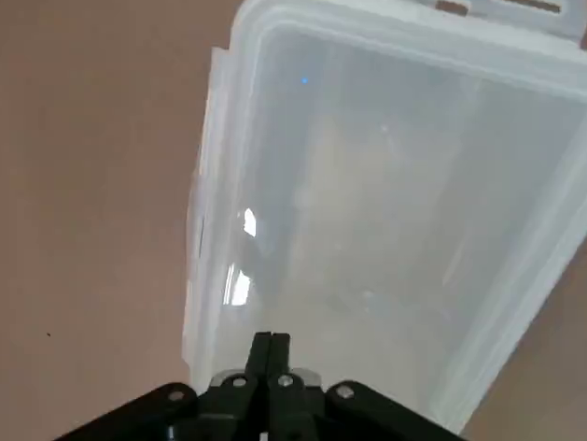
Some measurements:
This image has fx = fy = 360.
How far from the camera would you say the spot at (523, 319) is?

30.4 cm.

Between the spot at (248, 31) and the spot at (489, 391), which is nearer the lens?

The spot at (248, 31).

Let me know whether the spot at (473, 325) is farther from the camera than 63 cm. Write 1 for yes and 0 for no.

0

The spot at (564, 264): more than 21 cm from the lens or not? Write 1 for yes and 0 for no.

1

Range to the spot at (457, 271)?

29.0 cm.

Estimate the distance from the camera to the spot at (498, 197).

26.3 cm.

